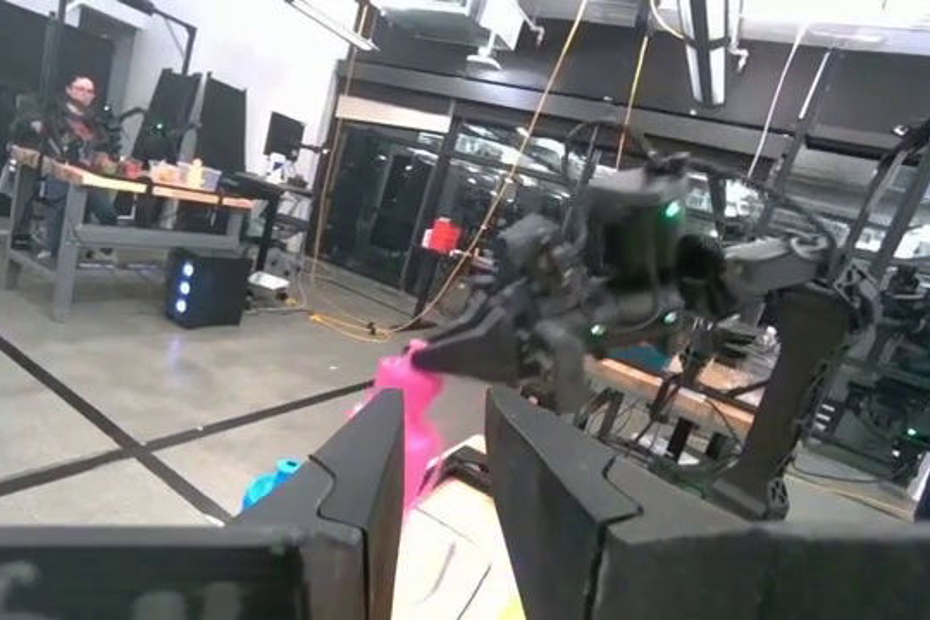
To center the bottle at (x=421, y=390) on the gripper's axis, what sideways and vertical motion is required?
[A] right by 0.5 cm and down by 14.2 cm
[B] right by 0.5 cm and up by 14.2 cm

[A] right by 0.5 cm and down by 14.2 cm

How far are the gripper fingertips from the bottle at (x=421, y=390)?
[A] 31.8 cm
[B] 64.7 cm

[A] 31.8 cm

